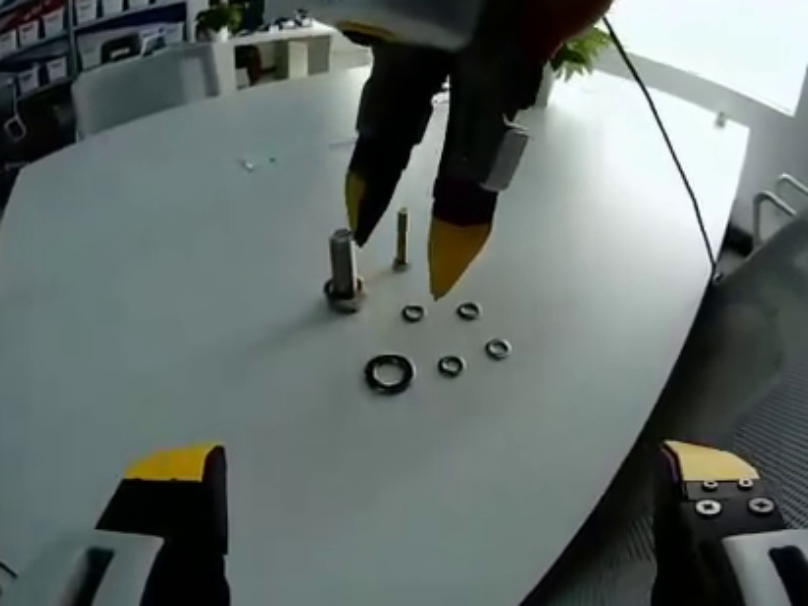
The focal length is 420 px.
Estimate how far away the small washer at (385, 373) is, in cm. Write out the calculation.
Physical size ≈ 3.6 cm
Endpoints: (365, 373), (414, 373)
Size in the image = 414 - 365 = 49 px
Distance = focal length · physical size / size in the image = 420 · 3.6 / 49 = 30.9 cm
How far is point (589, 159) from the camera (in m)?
0.707
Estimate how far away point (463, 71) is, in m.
0.174
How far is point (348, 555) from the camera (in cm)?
18.5
